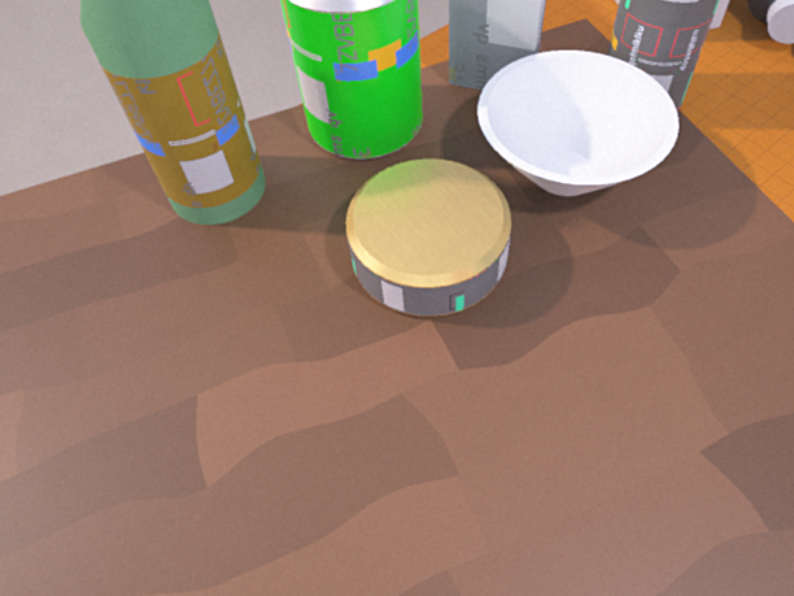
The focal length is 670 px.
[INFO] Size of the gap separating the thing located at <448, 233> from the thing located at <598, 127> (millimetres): 13
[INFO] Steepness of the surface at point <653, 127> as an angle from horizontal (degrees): 56
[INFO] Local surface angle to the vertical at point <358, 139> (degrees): 0
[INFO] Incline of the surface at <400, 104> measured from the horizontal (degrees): 90
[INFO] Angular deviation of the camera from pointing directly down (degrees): 33
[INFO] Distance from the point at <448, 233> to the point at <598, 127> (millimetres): 132
